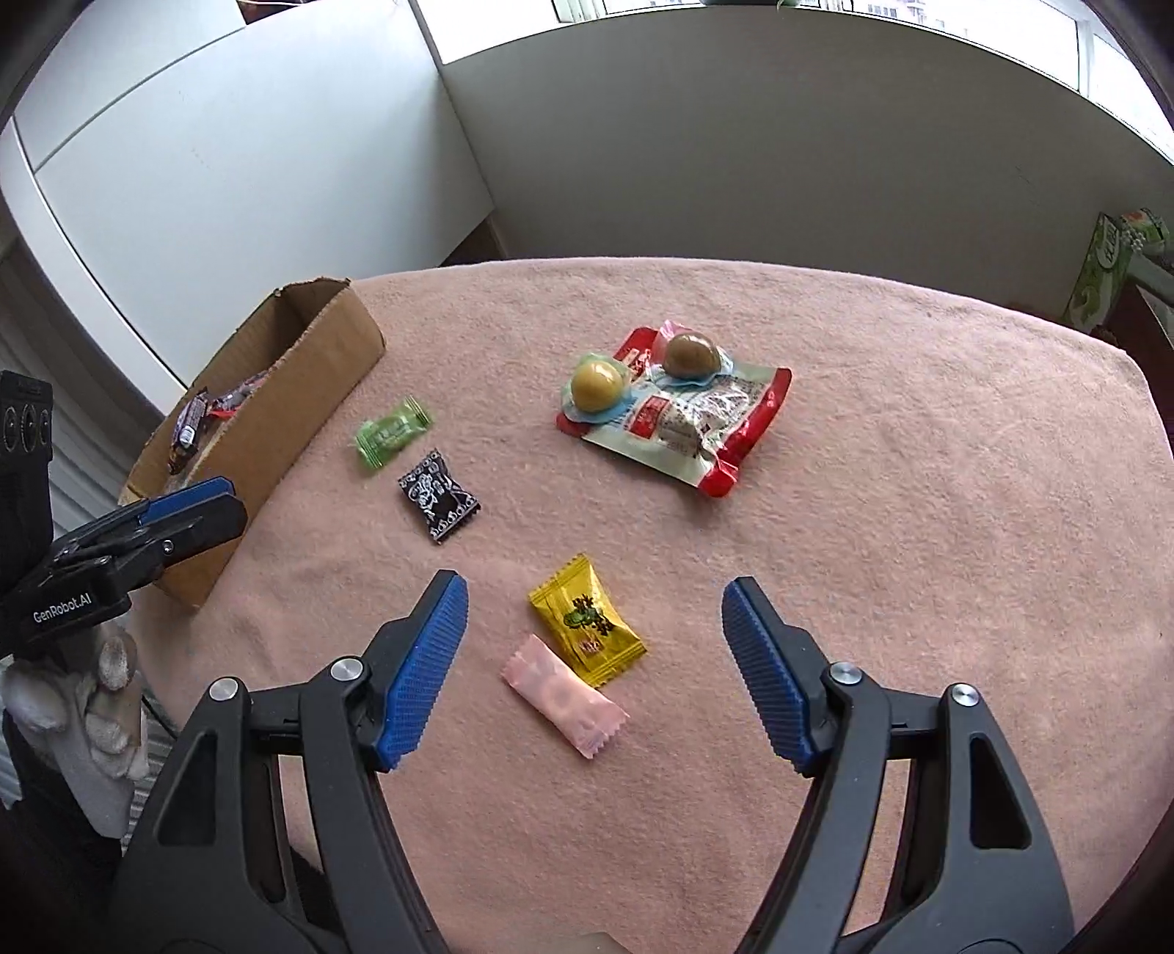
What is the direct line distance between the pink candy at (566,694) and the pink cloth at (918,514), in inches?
~6.3 inches
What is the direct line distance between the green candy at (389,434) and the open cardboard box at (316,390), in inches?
~3.2 inches
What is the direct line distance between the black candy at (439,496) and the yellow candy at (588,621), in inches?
~3.9 inches
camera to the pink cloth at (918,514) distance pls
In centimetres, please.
Close to 15.4 centimetres.
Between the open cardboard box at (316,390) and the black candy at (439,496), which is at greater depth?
I think the open cardboard box.
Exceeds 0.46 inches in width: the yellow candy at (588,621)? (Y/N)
Y
